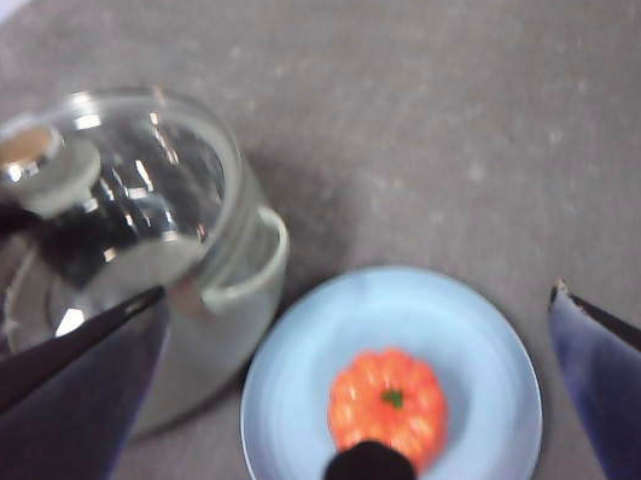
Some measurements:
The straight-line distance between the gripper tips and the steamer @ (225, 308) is 220 millimetres.
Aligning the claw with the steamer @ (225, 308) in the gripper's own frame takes 83 millimetres left and 112 millimetres down.
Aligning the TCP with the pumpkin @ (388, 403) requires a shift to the right.
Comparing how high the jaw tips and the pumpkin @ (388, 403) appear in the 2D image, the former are higher.
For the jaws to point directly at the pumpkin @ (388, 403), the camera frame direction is down.
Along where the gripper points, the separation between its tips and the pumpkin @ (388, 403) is 148 millimetres.
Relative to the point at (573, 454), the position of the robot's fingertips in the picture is higher.
